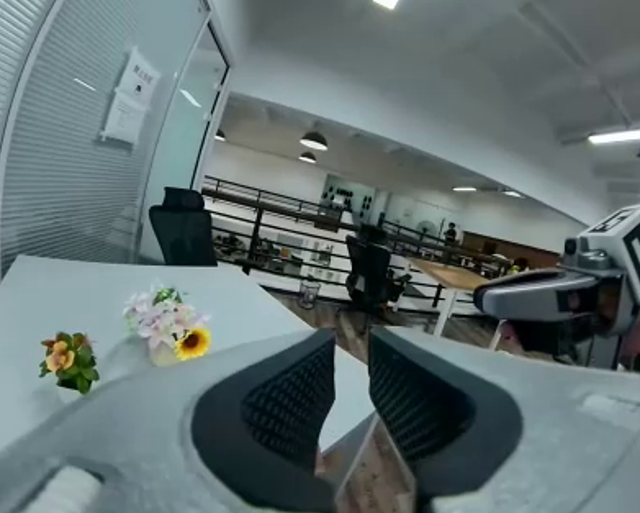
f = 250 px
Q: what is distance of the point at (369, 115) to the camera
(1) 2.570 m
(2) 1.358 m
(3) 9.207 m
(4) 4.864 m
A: 1
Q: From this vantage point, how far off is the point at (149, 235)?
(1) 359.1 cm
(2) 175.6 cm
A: 2
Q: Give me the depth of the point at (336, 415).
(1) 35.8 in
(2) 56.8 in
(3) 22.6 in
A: 3
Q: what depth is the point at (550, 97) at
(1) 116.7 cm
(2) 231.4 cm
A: 2
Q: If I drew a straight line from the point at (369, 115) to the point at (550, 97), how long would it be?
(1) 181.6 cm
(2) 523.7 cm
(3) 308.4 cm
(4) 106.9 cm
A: 3
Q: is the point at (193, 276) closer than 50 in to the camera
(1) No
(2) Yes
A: 2
